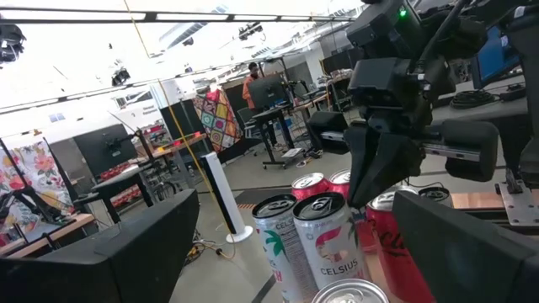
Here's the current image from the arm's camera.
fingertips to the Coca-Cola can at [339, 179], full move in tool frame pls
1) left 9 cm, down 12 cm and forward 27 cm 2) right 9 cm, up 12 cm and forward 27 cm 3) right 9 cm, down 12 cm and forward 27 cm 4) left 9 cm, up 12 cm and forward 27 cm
3
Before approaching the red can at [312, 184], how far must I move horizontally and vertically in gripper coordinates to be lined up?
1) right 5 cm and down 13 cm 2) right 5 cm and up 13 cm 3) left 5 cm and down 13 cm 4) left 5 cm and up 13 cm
1
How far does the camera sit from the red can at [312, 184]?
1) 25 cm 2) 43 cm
2
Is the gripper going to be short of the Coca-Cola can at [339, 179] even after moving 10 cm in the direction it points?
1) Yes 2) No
1
